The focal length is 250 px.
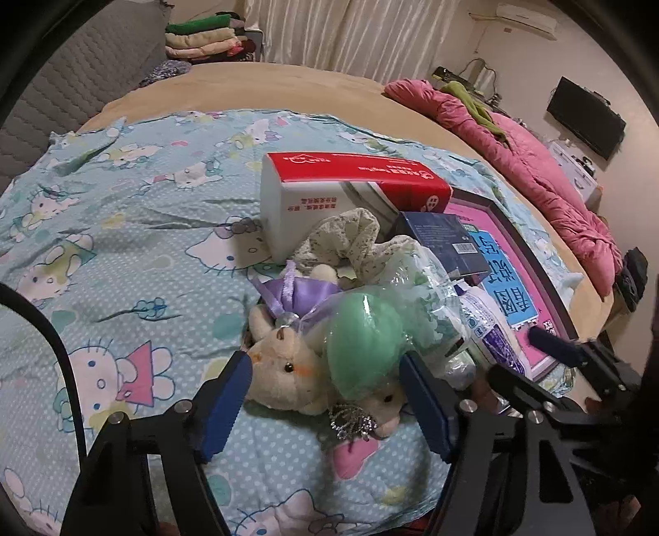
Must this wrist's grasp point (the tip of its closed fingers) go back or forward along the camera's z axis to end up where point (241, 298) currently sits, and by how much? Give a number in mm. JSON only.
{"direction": "forward", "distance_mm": 59}

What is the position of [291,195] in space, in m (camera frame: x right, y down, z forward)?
(-0.025, -0.067, 0.171)

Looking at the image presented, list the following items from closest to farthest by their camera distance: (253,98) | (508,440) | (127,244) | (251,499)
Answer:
(508,440)
(251,499)
(127,244)
(253,98)

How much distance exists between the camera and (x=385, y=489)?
0.435ft

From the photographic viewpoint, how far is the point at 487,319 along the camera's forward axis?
0.145 metres

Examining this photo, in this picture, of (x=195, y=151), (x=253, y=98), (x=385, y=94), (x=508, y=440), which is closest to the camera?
(x=508, y=440)

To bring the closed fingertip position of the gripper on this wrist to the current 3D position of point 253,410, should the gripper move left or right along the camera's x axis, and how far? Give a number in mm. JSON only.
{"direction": "left", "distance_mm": 47}

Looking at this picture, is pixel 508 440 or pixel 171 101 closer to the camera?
pixel 508 440

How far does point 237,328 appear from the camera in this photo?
0.574ft

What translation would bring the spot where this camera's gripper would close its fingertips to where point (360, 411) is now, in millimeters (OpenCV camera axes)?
(20, 39, 8)

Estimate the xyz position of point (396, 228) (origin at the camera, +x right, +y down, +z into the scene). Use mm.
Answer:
(62, -54, 217)

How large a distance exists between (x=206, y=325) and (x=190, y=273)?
0.172 ft

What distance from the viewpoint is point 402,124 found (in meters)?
0.639

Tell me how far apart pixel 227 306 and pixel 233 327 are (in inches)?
0.70

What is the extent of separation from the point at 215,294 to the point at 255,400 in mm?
89

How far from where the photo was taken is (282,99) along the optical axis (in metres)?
0.532

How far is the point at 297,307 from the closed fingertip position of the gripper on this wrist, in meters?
0.038

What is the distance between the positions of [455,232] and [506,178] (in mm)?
770

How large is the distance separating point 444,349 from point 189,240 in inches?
8.97

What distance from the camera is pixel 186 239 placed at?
0.213 meters

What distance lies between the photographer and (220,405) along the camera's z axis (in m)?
0.076

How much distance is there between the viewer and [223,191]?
263 millimetres

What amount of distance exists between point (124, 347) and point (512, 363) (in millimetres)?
272

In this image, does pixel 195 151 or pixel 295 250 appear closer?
pixel 295 250

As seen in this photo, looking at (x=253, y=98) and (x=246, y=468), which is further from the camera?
(x=253, y=98)

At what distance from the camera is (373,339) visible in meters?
0.119

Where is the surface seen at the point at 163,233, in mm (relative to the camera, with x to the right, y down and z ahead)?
(-163, -55, 210)
